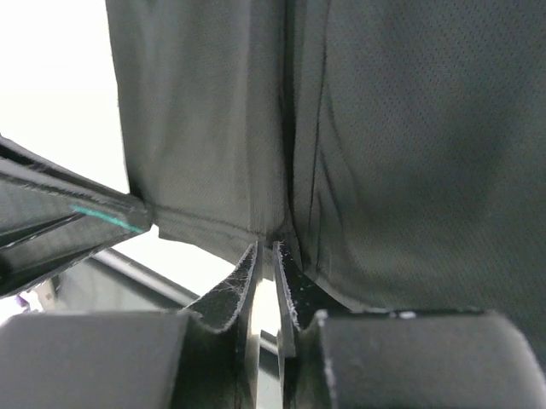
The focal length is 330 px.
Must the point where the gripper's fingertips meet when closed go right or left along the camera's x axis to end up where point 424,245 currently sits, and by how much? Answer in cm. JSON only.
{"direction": "right", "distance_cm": 6.1}

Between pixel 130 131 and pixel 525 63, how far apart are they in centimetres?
18.4

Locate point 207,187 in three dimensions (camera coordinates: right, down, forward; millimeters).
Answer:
(-33, -9, 172)

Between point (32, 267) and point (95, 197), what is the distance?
1.93 inches

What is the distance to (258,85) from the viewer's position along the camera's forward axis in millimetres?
132

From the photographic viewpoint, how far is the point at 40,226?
0.519 ft

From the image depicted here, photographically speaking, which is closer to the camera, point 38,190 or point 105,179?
point 38,190

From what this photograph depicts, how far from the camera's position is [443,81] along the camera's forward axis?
105mm

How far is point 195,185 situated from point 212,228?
2.5 cm

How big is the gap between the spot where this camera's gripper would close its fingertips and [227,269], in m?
0.04

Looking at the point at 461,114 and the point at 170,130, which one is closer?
the point at 461,114

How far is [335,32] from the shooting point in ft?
0.37

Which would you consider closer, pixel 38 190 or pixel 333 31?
pixel 333 31

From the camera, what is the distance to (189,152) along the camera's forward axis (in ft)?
0.56

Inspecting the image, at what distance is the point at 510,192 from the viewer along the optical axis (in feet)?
0.35

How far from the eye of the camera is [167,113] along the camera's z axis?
17.1 cm

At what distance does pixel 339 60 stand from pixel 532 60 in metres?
0.06

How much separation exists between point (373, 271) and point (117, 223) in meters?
0.13

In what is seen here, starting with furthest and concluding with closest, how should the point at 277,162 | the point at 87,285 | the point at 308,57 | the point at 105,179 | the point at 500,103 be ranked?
the point at 87,285, the point at 105,179, the point at 277,162, the point at 308,57, the point at 500,103

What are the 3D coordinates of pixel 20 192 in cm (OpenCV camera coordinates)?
(-11.2, -0.6, 14.8)

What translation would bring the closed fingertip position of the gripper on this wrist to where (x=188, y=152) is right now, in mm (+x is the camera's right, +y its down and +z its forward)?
(-40, -48, 23)

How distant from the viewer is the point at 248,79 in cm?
13.3

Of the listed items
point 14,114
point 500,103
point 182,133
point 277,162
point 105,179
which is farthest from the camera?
point 14,114

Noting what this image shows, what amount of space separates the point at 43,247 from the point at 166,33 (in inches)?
4.66

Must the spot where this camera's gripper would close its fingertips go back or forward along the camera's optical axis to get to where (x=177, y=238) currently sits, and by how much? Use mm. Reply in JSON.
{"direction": "forward", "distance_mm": 53}

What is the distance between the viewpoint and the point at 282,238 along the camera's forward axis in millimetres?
155

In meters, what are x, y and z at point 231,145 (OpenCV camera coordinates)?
(-0.018, -0.028, 0.154)
